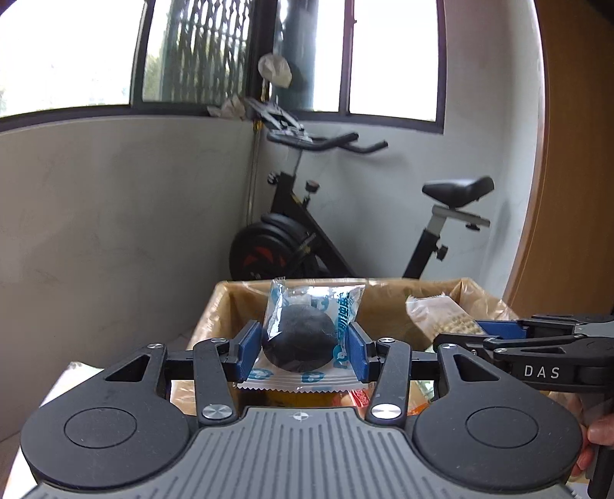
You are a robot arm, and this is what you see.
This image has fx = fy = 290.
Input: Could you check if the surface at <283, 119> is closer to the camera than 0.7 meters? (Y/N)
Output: N
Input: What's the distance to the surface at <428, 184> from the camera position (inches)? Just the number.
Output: 32.9
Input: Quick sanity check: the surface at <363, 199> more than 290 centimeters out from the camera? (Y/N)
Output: N
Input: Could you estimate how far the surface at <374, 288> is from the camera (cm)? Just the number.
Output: 31.1
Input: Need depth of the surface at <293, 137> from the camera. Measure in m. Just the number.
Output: 0.838
